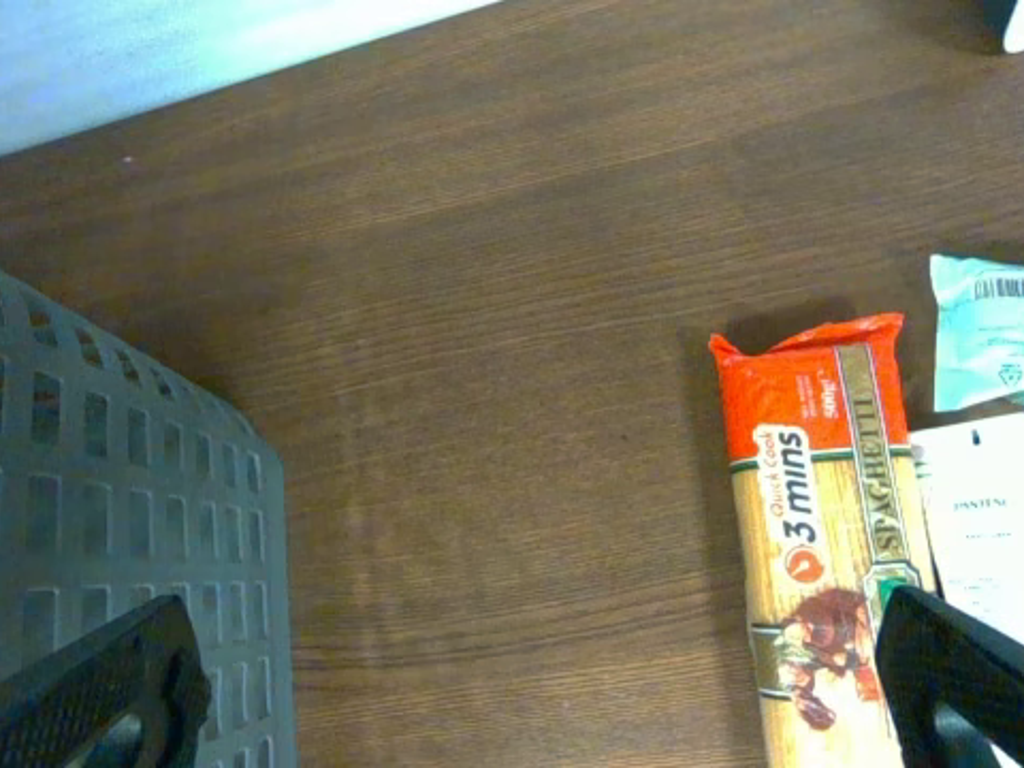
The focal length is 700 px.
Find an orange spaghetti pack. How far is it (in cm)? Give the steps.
Position in the image: (822, 461)
Edges: (744, 558), (924, 535)
Apparent size = √((924 - 744)² + (558 - 535)²) = 181 px
Physical size ≈ 8.0 cm
Depth = focal length × physical size / apparent size = 700 × 8.0 / 181 = 30.9 cm
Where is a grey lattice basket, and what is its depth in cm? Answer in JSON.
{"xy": [73, 483], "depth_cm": 23.2}
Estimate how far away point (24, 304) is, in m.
0.225
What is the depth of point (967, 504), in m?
0.309
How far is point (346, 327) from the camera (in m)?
0.433
